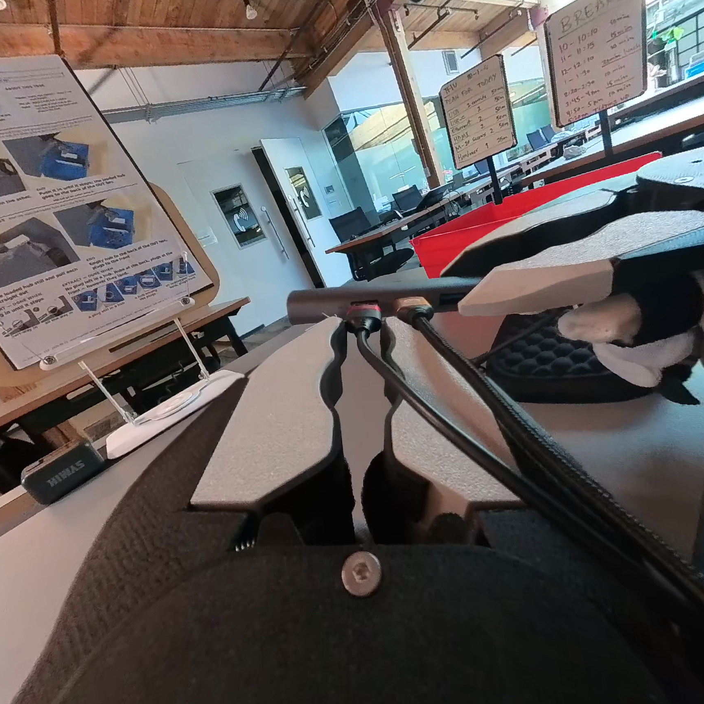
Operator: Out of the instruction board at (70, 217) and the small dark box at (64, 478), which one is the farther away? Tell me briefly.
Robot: Probably the instruction board.
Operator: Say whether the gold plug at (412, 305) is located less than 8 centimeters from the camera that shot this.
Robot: Nope.
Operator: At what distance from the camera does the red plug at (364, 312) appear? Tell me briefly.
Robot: Approximately 13.5 centimeters.
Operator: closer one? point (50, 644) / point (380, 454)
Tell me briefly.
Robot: Point (50, 644) is the nearer one.
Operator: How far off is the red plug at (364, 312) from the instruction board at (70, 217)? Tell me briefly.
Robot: Approximately 60.5 centimeters.
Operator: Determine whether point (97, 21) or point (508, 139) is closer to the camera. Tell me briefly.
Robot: Point (508, 139) is the nearer one.
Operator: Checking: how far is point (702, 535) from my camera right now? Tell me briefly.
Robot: Somewhere near 13.4 centimeters.
